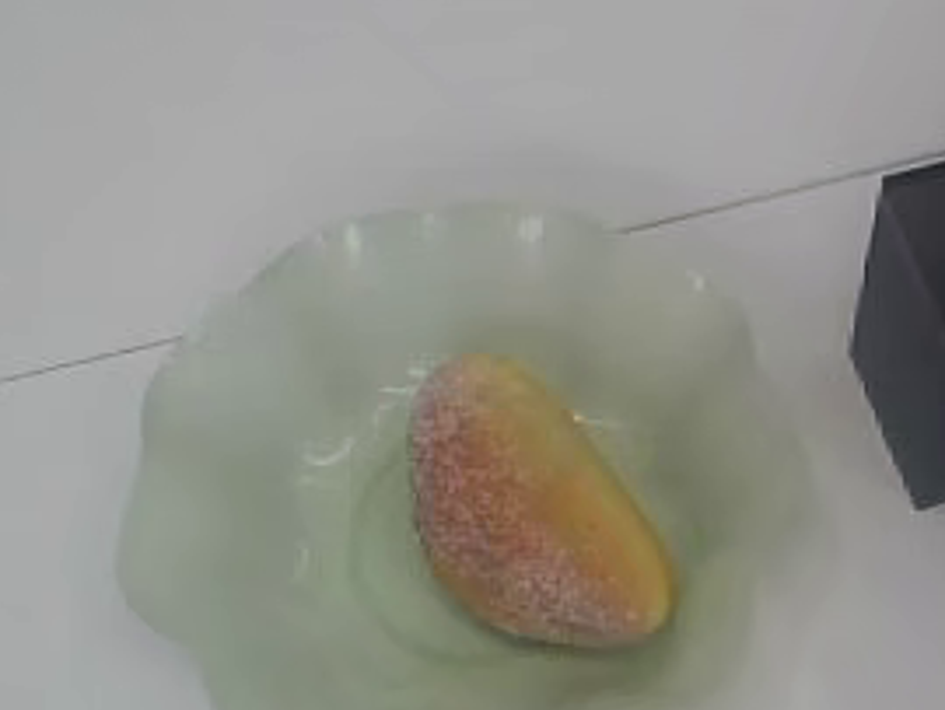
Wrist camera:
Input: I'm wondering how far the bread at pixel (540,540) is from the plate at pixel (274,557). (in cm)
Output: 10.6 cm
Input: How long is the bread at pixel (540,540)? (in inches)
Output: 4.2 in
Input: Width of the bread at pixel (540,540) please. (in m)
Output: 0.065 m
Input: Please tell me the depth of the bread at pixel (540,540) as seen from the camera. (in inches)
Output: 21.4 in
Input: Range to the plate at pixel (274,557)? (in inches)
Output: 23.2 in
